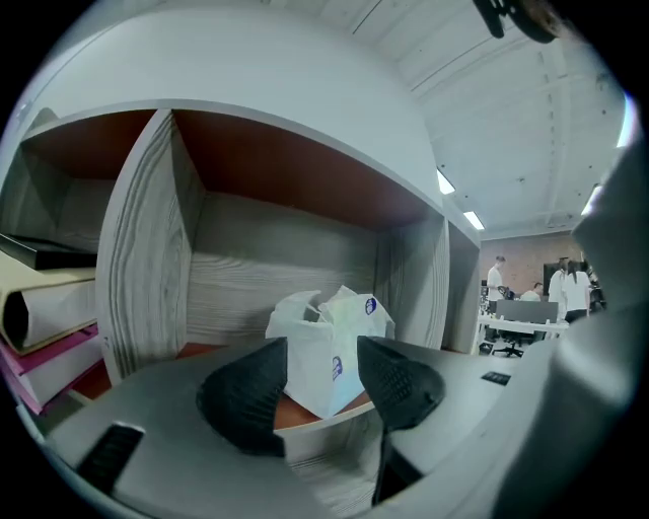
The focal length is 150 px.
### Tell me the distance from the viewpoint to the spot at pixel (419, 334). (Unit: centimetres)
Around 18.7 centimetres

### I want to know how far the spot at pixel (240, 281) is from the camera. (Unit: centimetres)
Around 18.6 centimetres

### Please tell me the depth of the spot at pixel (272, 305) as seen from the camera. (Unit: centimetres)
Around 20.2 centimetres

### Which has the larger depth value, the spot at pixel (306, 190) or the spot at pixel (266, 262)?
The spot at pixel (266, 262)

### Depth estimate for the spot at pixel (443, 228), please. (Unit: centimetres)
Around 17.8 centimetres

